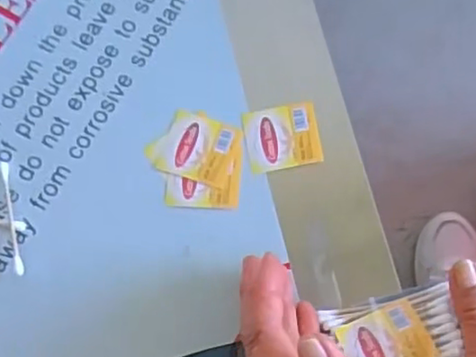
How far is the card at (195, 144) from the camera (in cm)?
37.5
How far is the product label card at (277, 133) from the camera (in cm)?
37.6
